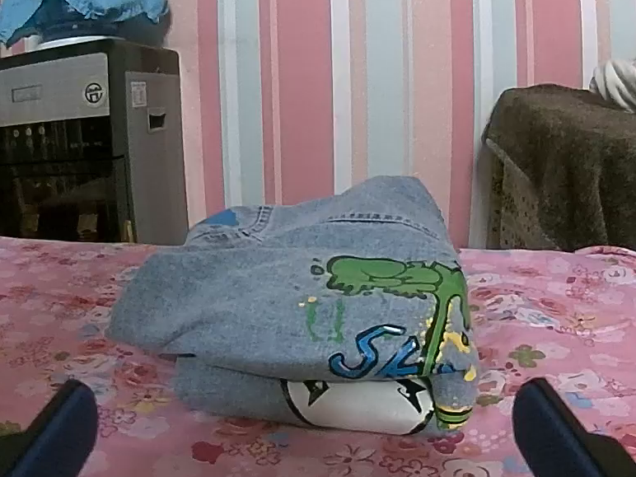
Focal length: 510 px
Q: Locate the folded grey-blue denim garment with one point.
A: <302, 309>
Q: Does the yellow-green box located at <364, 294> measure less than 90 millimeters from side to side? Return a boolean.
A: I can't tell, because I don't see any yellow-green box.
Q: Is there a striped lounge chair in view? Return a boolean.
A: false
